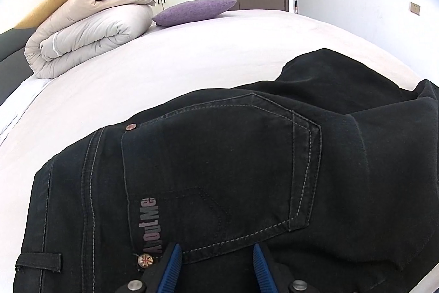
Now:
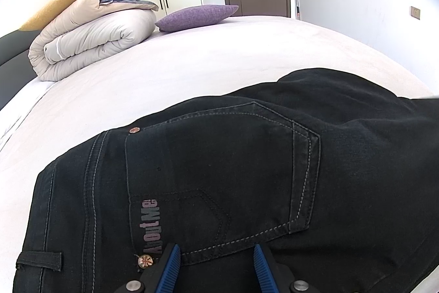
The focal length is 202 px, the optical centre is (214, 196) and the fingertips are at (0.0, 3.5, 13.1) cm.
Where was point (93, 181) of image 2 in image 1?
[90, 180]
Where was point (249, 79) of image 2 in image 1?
[247, 73]
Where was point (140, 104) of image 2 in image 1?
[137, 100]
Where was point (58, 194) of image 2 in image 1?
[55, 194]
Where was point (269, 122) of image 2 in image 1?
[268, 113]
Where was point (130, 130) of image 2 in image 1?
[127, 127]
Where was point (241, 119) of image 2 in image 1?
[239, 111]
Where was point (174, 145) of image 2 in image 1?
[172, 142]
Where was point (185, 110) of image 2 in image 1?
[182, 104]
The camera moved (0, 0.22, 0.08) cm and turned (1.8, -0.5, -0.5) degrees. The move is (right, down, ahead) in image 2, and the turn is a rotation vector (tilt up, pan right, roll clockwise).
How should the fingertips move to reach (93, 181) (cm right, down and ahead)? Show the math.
In image 1: (90, 180)
Lens distortion: too large to triangulate
Estimated depth ~ 13.7 cm
Right of the camera ~ -9.5 cm
Down from the camera ~ -1.2 cm
Offset = (right, down, depth) - fingertips = (-9.5, -1.2, 13.7) - (0.0, 3.5, 13.1) = (-9.5, -4.7, 0.6) cm
Between the fingers? no
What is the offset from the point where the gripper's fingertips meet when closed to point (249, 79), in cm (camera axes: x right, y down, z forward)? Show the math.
In image 1: (247, 73)
Lens distortion: too large to triangulate
Estimated depth ~ 24.2 cm
Right of the camera ~ 4.8 cm
Down from the camera ~ -16.2 cm
Offset = (right, down, depth) - fingertips = (4.8, -16.2, 24.2) - (0.0, 3.5, 13.1) = (4.8, -19.7, 11.1) cm
Between the fingers? no
